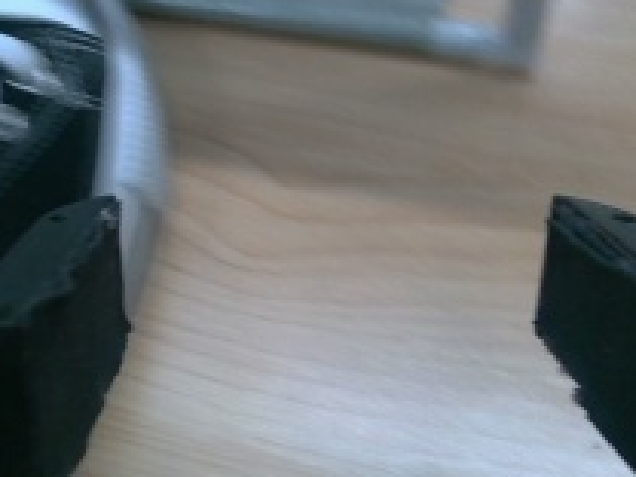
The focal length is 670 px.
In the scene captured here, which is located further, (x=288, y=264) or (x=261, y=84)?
(x=261, y=84)

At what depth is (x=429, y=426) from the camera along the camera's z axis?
0.154 meters

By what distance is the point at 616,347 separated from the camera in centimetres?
8.4

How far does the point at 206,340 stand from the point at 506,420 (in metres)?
0.073

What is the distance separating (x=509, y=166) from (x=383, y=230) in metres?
0.043

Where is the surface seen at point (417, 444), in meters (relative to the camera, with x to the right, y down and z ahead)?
(0.022, 0.046, 0.152)

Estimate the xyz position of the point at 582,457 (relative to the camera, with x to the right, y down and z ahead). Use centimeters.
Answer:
(5.7, 4.7, 15.0)

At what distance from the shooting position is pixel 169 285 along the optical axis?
176 mm

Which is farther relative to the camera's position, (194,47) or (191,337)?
(194,47)

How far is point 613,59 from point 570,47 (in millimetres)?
14

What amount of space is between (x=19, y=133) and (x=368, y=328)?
0.094 meters

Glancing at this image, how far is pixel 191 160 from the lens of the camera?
0.199 m

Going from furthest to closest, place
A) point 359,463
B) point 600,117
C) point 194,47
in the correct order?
1. point 194,47
2. point 600,117
3. point 359,463

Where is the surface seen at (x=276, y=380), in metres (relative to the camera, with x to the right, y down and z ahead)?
(-0.010, 0.034, 0.161)

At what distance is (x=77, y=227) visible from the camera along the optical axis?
86mm

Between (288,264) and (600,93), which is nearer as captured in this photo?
(288,264)

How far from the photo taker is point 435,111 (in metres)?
0.207

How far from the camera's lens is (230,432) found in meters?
0.154

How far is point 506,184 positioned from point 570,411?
0.064 meters

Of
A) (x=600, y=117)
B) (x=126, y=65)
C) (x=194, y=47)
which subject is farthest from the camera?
(x=194, y=47)

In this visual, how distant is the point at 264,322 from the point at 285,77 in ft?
0.290

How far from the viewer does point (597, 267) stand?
86 mm

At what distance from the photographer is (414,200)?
0.189m
